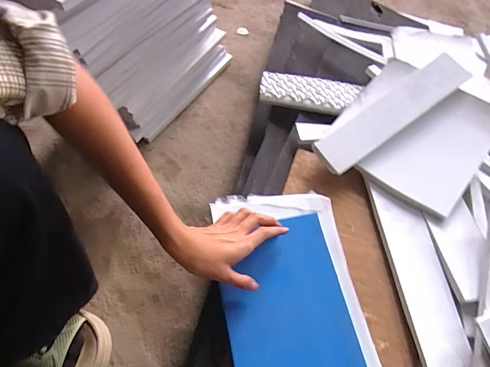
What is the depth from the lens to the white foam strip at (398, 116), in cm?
56.1
